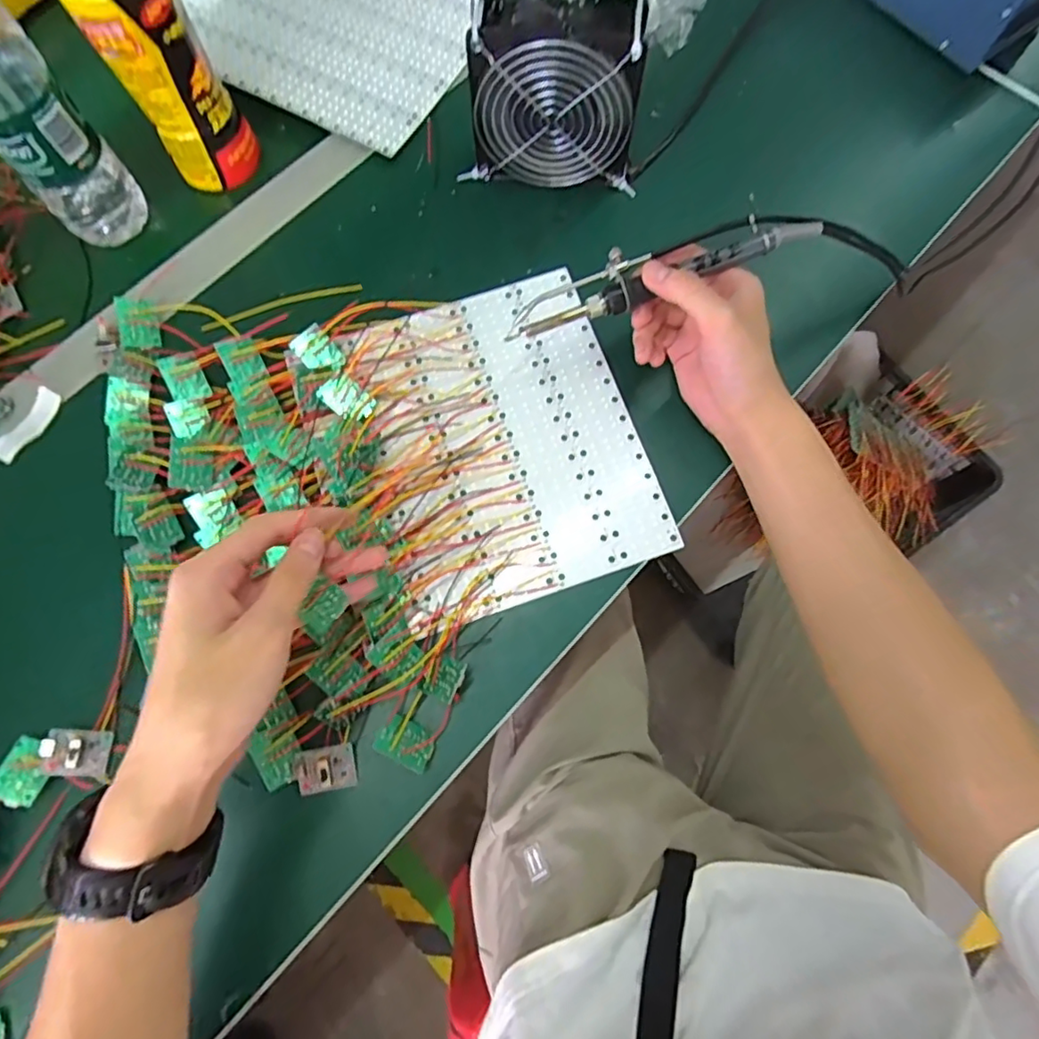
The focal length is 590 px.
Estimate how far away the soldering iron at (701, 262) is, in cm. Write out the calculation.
Edges: (535, 306), (823, 232)
Physical size across the view ~ 19.8 cm
Size in the image = sqrt((823 - 535)**2 + (306 - 232)**2) = 297 px
Distance = focal length * physical size / size in the image = 590 * 19.8 / 297 = 39.3 cm
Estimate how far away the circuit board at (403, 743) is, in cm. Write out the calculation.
Edges: (381, 729), (432, 757)
Physical size across the view ~ 3.7 cm
Size in the image = sqrt((432 - 381)**2 + (757 - 729)**2) = 58 px
Distance = focal length * physical size / size in the image = 590 * 3.7 / 58 = 37.6 cm
